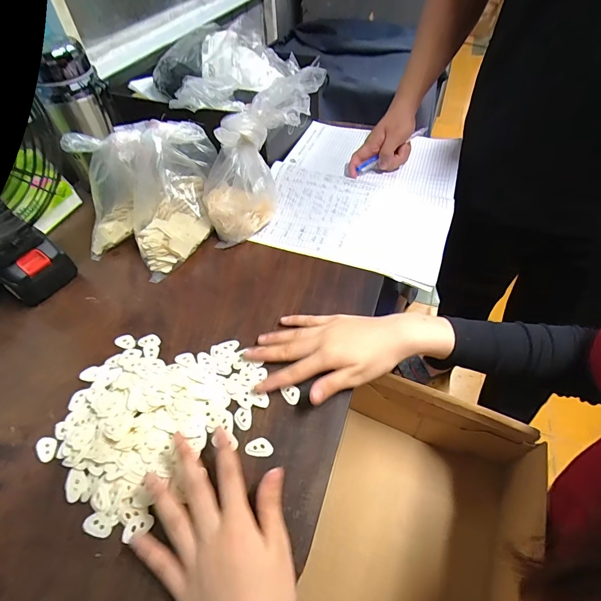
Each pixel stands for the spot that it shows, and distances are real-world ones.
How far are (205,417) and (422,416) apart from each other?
0.854ft

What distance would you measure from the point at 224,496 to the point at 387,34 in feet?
4.846

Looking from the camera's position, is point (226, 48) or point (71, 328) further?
point (226, 48)

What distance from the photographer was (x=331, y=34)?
3.894ft

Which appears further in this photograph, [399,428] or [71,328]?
[399,428]

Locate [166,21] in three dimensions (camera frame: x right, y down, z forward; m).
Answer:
(-0.286, -0.594, 0.749)

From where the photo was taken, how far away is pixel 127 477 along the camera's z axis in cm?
31.9

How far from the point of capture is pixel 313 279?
1.571 ft

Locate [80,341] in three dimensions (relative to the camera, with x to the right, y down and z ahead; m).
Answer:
(-0.264, 0.049, 0.421)

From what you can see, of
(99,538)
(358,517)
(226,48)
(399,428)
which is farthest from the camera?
(226,48)

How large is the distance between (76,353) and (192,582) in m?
0.277

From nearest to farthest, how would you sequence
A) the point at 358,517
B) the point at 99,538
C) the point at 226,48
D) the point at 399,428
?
1. the point at 99,538
2. the point at 358,517
3. the point at 399,428
4. the point at 226,48

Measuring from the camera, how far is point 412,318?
0.374 metres

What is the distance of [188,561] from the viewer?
26.4cm

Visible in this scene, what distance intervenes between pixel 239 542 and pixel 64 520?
164 millimetres

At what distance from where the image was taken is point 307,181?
22.18 inches

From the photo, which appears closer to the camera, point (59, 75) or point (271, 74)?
point (59, 75)

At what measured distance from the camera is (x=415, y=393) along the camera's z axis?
414mm

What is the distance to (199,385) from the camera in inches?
14.72

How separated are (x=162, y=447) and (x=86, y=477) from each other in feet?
0.229

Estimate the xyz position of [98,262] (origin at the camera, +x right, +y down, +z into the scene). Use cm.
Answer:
(-29.4, -5.5, 51.1)

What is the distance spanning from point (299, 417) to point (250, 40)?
0.612 meters

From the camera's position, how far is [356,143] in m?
0.698
